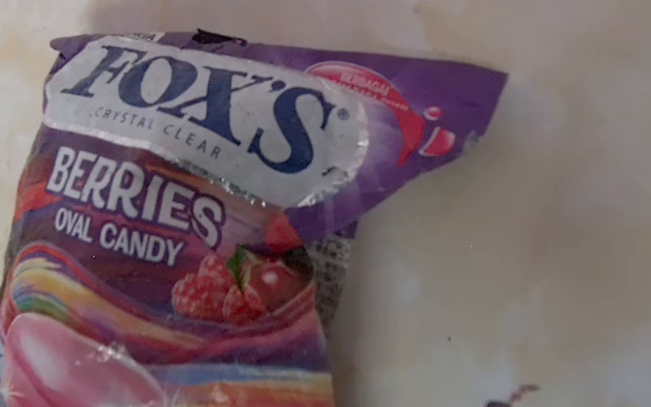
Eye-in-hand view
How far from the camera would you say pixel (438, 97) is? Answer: ~13.0 centimeters.
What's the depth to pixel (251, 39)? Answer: ~16.1 centimeters.
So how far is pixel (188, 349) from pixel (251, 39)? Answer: ~8.5 centimeters.
